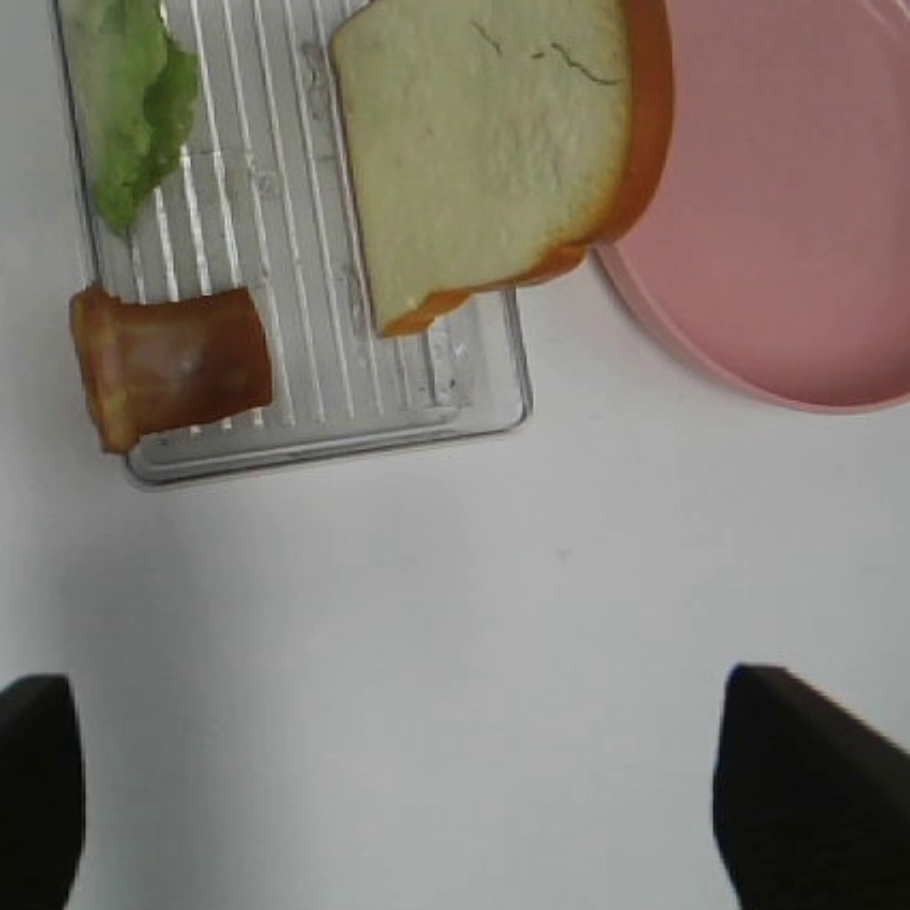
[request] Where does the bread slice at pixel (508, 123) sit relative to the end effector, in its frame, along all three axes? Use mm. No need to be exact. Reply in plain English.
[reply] It needs 35 millimeters right, 57 millimeters up and 217 millimeters forward.
